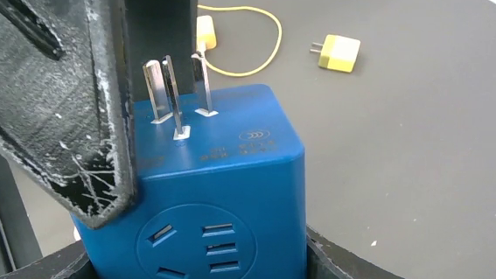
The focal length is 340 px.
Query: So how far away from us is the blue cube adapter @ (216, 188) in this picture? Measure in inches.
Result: 3in
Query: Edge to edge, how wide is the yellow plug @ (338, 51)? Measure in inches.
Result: 2in
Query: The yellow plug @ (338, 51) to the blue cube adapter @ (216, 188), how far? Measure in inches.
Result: 17in
